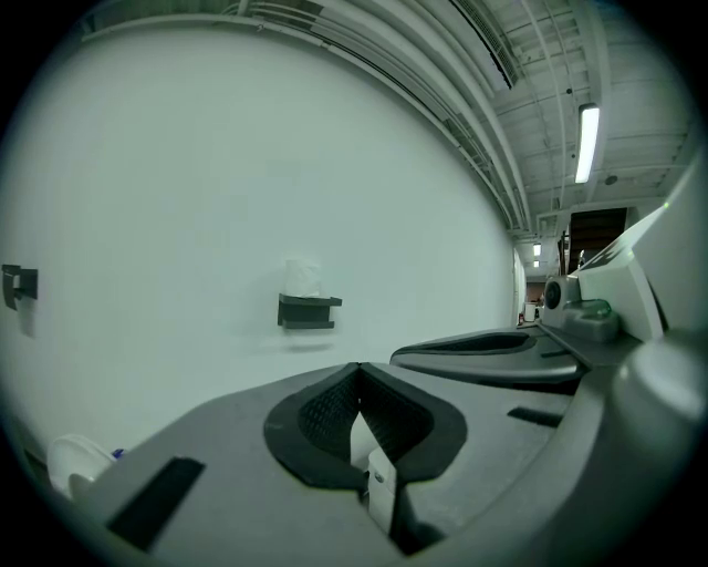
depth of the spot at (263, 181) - 45 cm
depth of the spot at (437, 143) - 114 cm
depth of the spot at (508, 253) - 260 cm
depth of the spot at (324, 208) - 57 cm
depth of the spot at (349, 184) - 63 cm
